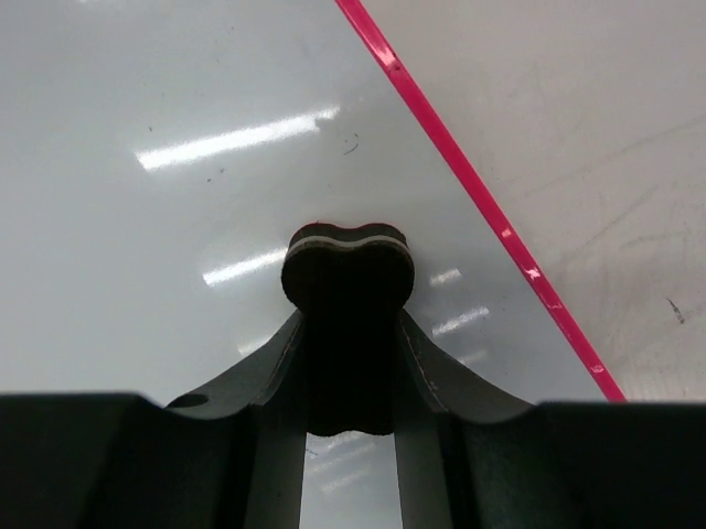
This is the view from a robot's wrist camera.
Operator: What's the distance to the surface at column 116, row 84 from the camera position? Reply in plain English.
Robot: Estimated at 13.3 centimeters.
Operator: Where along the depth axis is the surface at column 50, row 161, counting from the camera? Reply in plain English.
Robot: Depth: 14.0 centimeters.
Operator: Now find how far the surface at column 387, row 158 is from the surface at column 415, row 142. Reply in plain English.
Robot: I'd say 1.0 centimeters.
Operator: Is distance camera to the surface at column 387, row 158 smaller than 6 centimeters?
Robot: No
